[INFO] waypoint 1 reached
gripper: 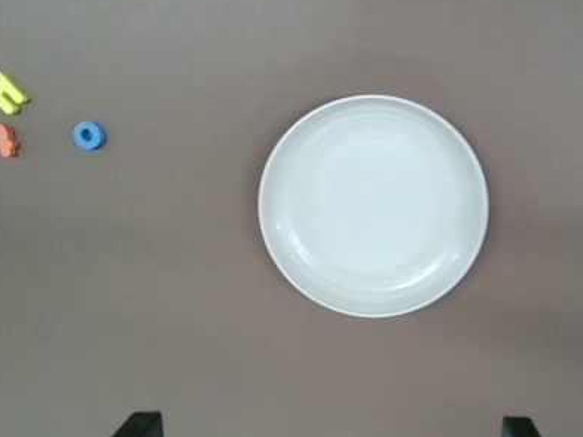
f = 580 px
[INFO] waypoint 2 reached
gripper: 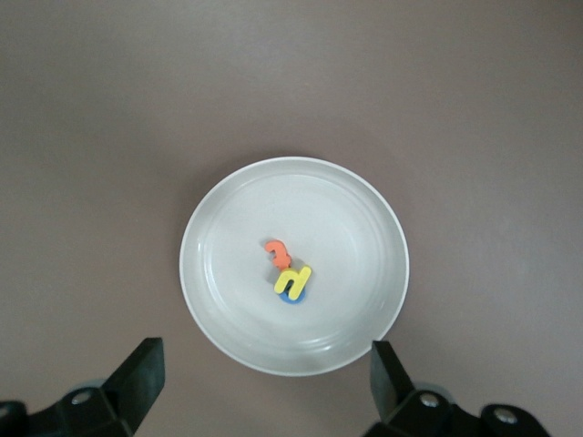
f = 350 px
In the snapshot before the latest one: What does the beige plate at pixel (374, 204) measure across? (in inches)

It's about 7.9 inches across.

